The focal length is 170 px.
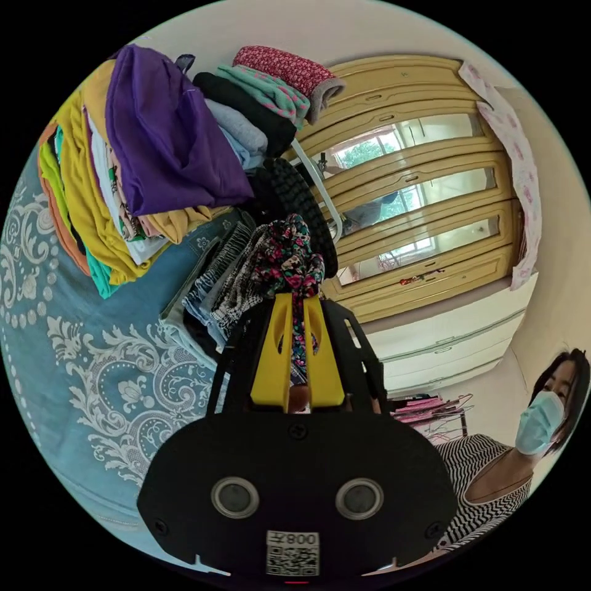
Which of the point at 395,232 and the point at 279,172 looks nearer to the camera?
the point at 279,172

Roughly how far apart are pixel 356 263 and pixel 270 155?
88.8 centimetres

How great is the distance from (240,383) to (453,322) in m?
1.929

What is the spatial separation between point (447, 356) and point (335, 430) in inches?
99.43

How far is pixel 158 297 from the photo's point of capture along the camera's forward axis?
0.244m

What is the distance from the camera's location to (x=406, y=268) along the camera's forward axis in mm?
1117

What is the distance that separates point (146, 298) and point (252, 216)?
369mm

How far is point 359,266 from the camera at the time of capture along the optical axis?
4.060ft

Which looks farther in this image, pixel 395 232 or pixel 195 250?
pixel 395 232

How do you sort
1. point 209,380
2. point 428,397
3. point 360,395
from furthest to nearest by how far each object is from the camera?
point 428,397 > point 209,380 > point 360,395

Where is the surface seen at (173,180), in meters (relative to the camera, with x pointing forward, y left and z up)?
(0.102, 0.106, 0.102)

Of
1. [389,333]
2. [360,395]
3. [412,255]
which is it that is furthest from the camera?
[389,333]

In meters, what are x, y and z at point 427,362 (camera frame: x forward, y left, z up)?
(1.780, -1.644, -0.793)

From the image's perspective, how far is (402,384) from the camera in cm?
226.7

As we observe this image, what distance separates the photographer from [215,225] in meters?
0.401

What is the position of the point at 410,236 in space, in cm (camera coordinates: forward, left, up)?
(95.4, -73.1, 42.4)

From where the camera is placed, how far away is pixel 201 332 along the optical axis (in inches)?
8.81

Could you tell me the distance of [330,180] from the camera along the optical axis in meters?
0.828

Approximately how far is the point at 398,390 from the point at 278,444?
3.258m

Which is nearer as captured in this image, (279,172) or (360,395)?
(360,395)

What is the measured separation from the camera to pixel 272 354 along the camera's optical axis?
0.264 ft

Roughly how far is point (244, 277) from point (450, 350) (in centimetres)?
239.7

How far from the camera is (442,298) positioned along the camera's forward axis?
1219mm
